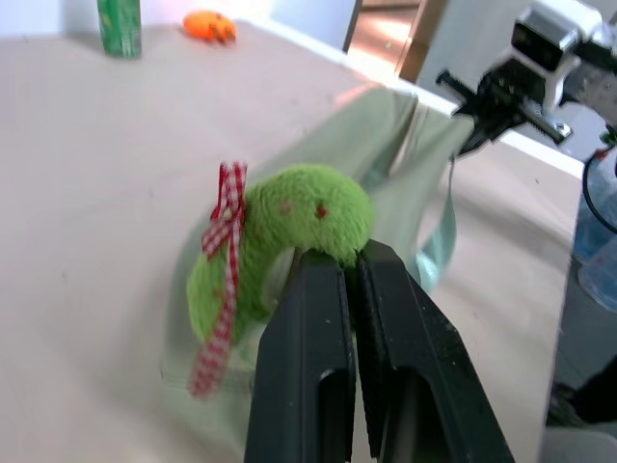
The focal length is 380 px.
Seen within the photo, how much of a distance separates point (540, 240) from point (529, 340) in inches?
6.57

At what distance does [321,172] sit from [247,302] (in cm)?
4.3

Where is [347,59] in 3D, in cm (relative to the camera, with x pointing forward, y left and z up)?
(85.8, -7.4, 39.0)

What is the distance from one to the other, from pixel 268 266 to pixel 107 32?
0.58 meters

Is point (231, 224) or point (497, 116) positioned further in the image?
point (497, 116)

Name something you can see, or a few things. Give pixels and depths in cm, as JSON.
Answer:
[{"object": "red-and-white checked ribbon", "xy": [228, 224], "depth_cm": 10.4}, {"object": "plush", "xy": [298, 227], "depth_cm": 9.2}]

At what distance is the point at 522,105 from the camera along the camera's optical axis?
11.58 inches

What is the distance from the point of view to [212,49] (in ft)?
2.25

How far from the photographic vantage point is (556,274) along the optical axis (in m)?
0.40

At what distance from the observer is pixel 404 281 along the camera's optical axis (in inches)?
2.92

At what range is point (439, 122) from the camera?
22.4 centimetres

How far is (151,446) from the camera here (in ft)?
0.65

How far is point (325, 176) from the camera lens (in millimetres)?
94

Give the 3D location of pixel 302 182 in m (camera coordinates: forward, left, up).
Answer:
(0.094, 0.003, 0.012)

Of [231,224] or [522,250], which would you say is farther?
[522,250]

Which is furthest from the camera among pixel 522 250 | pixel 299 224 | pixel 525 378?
pixel 522 250

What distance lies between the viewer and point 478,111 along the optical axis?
1.010 ft

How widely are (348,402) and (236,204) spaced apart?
6.1 centimetres
